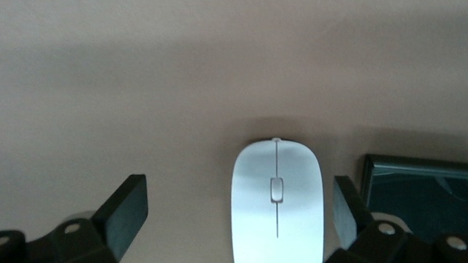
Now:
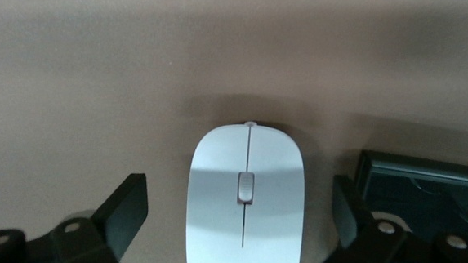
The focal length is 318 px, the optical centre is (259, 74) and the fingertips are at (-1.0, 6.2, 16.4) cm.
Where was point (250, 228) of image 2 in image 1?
[282, 221]
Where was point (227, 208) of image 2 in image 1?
[263, 206]
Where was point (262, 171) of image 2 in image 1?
[288, 177]
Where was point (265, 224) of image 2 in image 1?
[293, 217]
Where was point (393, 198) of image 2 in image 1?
[392, 191]
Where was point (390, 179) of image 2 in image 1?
[389, 176]
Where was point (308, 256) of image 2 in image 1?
[329, 244]
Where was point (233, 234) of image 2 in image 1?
[269, 227]
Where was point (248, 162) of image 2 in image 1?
[277, 169]
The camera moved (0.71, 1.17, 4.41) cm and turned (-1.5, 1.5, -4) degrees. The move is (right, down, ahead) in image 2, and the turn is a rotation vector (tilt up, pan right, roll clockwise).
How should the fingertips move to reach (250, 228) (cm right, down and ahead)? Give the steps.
Same point in image 1: (282, 221)
Lens distortion: small, but the parallax is too slight for a reliable depth
Estimated depth ≈ 14.8 cm
Right of the camera = (x - centre x) × depth / focal length = (250 - 259) × 14.8 / 318 = -0.4 cm
Down from the camera = (y - centre y) × depth / focal length = (228 - 74) × 14.8 / 318 = 7.2 cm
Offset = (right, down, depth) - fingertips = (-0.4, 7.2, 14.8) - (-1.0, 6.2, 16.4) = (0.6, 1.0, -1.6) cm
If I closed now, would that point be between the fingertips? yes
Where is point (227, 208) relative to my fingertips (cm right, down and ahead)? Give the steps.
Same point in image 1: (263, 206)
Lens distortion: small
Corrected for the turn = (263, 206) rotated by (1.5, -1.5, 4) degrees = (246, 196)
Shift in x = 246 - 227 = 19 px
Pixels from centre = 246 - 259 = -13 px
Depth = (focal length × move right - pixels from centre × move ahead) / shift = (318 × 0.71 - (-13) × 4.41) / 19 = (225.78 - (-57.33)) / 19 = 283.11 / 19 = 14.9 cm
Right of the camera = (x - centre x) × depth / focal length = (227 - 259) × 14.9 / 318 = -1.5 cm
Down from the camera = (y - centre y) × depth / focal length = (208 - 74) × 14.9 / 318 = 6.3 cm
Offset = (right, down, depth) - fingertips = (-1.5, 6.3, 14.9) - (-1.0, 6.2, 16.4) = (-0.5, 0.1, -1.5) cm
If I closed now, would that point be between the fingertips? yes
